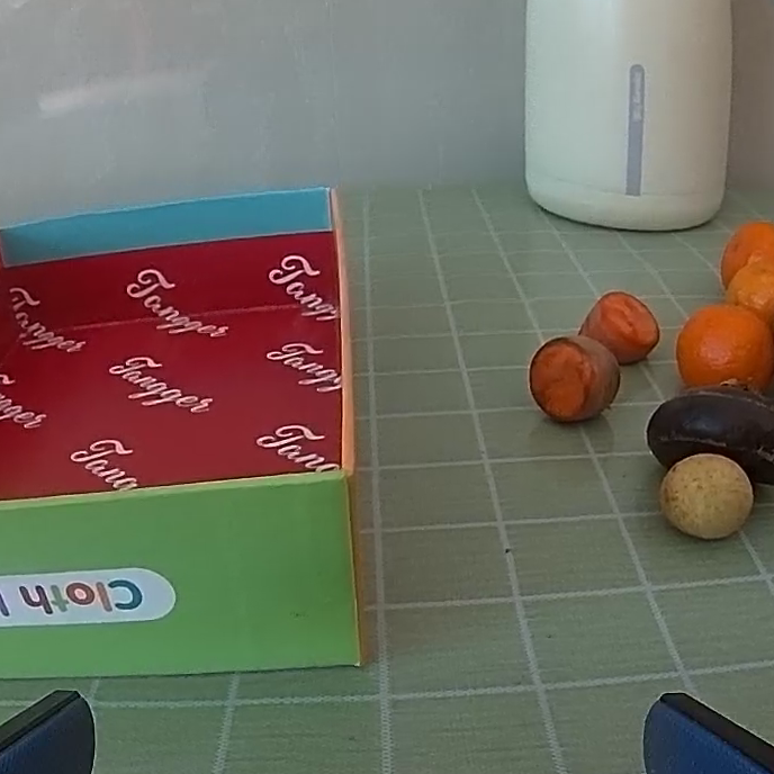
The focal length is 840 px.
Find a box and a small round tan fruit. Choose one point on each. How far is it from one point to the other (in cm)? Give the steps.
Box: at (88, 458), depth: about 29.0 cm
Small round tan fruit: at (707, 494), depth: about 22.7 cm
Offset across the image: about 19.8 cm
Depth offset = 29.0 - 22.7 = 6.3 cm
Distance = sqrt(offset across the image^2 + depth offset^2) = sqrt(19.8^2 + 6.3^2) = 20.8 cm
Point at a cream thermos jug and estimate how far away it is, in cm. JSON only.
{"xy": [626, 52], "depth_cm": 40.6}
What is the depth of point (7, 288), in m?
0.373
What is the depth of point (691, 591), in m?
0.220
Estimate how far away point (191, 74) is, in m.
0.530
